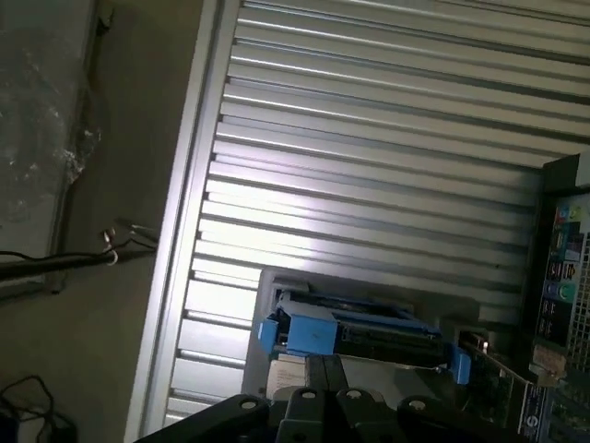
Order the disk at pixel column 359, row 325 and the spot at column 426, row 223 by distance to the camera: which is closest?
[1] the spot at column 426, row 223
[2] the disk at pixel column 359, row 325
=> 2
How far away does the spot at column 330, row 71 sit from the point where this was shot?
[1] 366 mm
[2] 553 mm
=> 1
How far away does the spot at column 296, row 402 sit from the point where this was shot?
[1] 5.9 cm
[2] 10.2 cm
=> 2
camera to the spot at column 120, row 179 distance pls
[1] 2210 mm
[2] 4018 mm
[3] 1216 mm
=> 3
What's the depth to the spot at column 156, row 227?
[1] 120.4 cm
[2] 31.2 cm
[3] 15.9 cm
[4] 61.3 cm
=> 1
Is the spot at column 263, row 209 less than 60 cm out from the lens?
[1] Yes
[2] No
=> 1
